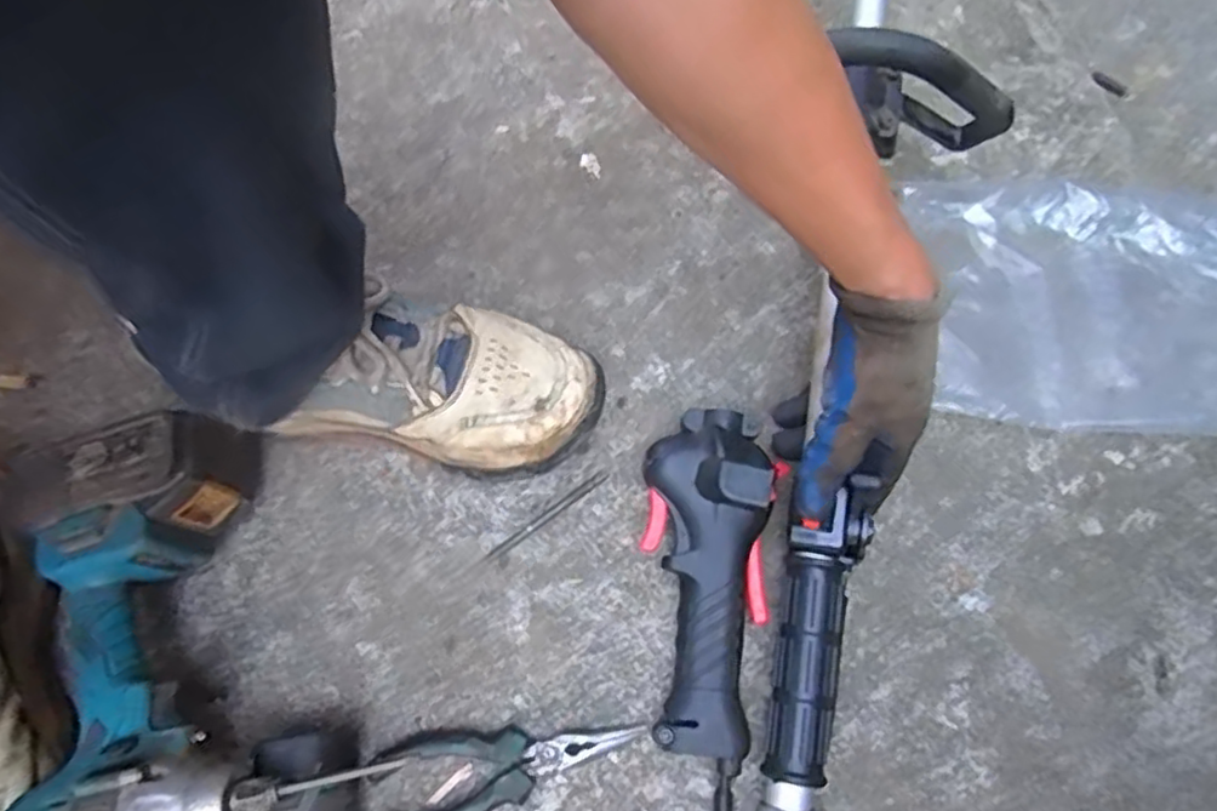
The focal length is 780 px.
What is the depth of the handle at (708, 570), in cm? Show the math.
Edge pixels: (708, 409), (708, 760)
Real size ≈ 21.8 cm
Size in pixels = 760 - 409 = 351 px
Depth = focal length × real size / size in pixels = 780 × 21.8 / 351 = 48.4 cm
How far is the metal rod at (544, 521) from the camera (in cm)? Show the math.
Edge pixels: (484, 562), (606, 472)
Real size ≈ 10.2 cm
Size in pixels = √((606 - 484)² + (562 - 472)²) = 152 px
Depth = focal length × real size / size in pixels = 780 × 10.2 / 152 = 52.3 cm
